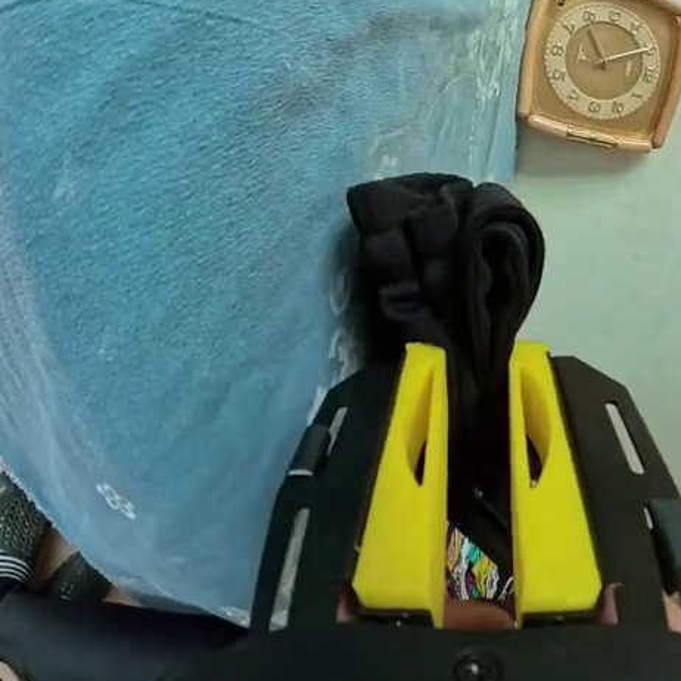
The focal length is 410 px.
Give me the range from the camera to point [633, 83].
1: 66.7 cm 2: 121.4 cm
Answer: 1: 66.7 cm
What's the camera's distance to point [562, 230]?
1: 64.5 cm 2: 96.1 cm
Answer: 2: 96.1 cm
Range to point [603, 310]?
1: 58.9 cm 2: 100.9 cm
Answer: 2: 100.9 cm
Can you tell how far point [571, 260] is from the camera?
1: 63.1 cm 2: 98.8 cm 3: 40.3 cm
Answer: 2: 98.8 cm
